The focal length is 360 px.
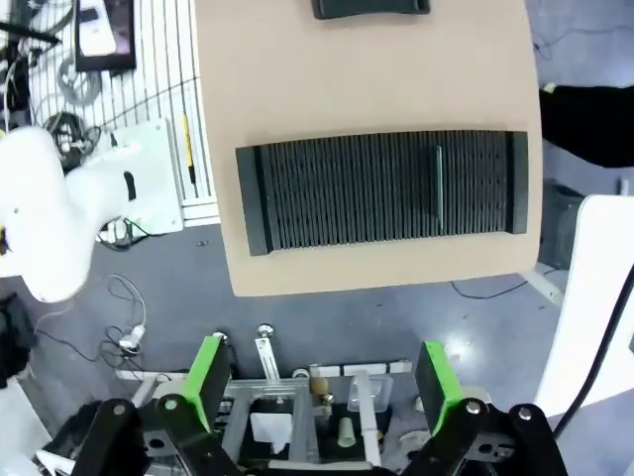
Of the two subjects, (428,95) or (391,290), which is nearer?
(428,95)

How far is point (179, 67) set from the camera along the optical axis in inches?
25.31

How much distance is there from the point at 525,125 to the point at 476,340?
1.433 metres

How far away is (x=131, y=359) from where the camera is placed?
178.5 cm

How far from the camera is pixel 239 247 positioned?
2.020ft

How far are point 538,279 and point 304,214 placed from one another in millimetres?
736

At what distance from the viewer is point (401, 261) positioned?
24.35 inches

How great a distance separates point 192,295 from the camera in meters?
1.652

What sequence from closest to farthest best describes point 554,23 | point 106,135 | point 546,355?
point 106,135
point 554,23
point 546,355

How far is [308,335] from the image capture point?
1.691 m

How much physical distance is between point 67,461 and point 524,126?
1.823 m

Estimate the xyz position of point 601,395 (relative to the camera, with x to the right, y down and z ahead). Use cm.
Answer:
(88.1, 45.6, 76.6)

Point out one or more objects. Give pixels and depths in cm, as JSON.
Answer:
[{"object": "black slotted rack", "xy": [347, 189], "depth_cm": 56.5}]

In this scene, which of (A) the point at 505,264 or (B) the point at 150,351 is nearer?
(A) the point at 505,264

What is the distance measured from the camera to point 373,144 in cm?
54.3

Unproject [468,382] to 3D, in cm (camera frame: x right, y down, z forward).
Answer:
(85.5, 76.1, 178.0)

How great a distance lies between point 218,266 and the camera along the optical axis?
1.606 meters

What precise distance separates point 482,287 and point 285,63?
1.470 meters
